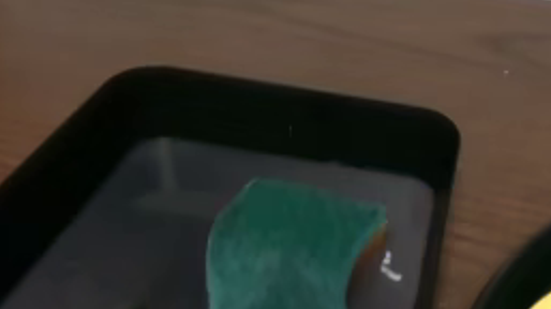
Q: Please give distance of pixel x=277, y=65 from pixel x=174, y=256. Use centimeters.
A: 18.3 cm
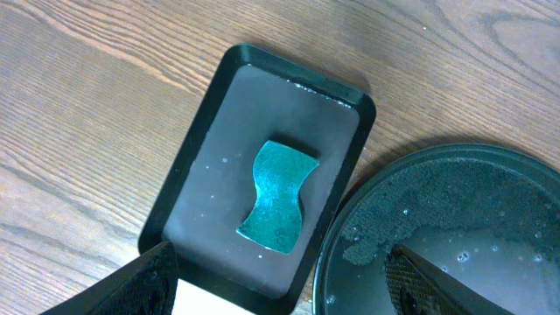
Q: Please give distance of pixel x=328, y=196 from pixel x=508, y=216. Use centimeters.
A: 22.2 cm
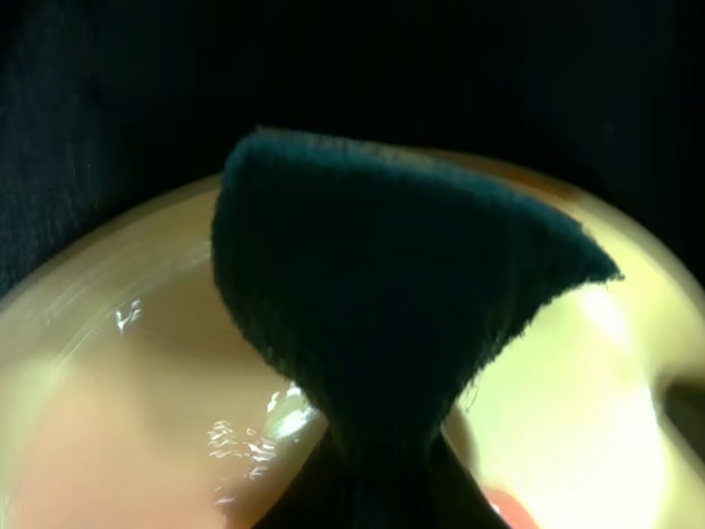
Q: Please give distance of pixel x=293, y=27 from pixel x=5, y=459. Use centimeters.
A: 10.9 cm
